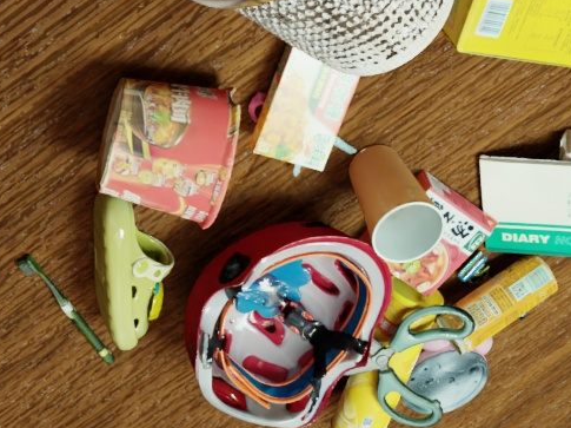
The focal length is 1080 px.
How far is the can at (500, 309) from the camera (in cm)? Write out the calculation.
Opposite edges: (455, 342), (554, 275)
Actual size across the line of sight ≈ 14.5 cm
Apparent size = √((554 − 455)² + (342 − 275)²) = 120 px
Depth = focal length × actual size / apparent size = 1080 × 14.5 / 120 = 130.5 cm
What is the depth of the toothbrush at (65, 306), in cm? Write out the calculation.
Opposite edges: (20, 257), (114, 360)
Actual size across the line of sight ≈ 15.2 cm
Apparent size = √((114 − 20)² + (360 − 257)²) = 139 px
Depth = focal length × actual size / apparent size = 1080 × 15.2 / 139 = 118.1 cm
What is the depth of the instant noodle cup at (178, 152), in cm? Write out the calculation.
Opposite edges: (182, 84), (156, 210)
Actual size across the line of sight ≈ 12.1 cm
Apparent size = √((182 − 156)² + (210 − 84)²) = 129 px
Depth = focal length × actual size / apparent size = 1080 × 12.1 / 129 = 101.3 cm
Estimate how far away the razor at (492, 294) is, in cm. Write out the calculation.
Opposite edges: (460, 307), (534, 256)
Actual size across the line of sight ≈ 11.4 cm
Apparent size = √((534 − 460)² + (307 − 256)²) = 90 px
Depth = focal length × actual size / apparent size = 1080 × 11.4 / 90 = 136.8 cm
